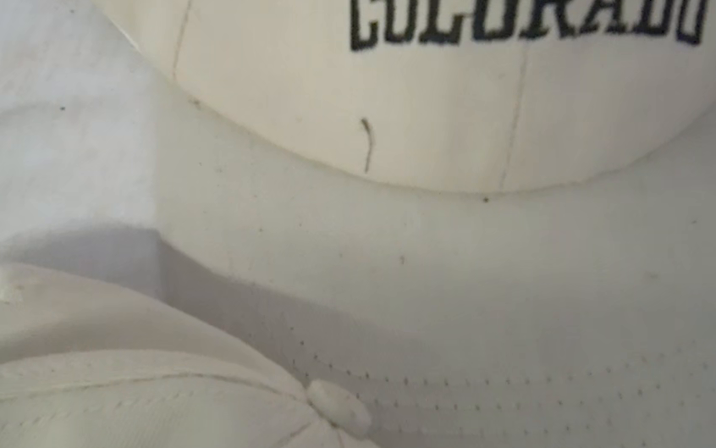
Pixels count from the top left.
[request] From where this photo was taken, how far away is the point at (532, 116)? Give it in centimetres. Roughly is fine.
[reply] Approx. 13 centimetres
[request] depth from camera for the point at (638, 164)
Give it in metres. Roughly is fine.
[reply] Approx. 0.16 metres
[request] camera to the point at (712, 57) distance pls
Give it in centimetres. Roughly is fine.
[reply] Approx. 14 centimetres
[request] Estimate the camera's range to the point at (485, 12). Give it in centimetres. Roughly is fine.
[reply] Approx. 12 centimetres
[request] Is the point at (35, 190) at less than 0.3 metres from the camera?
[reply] Yep
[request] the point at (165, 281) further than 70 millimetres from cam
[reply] Yep
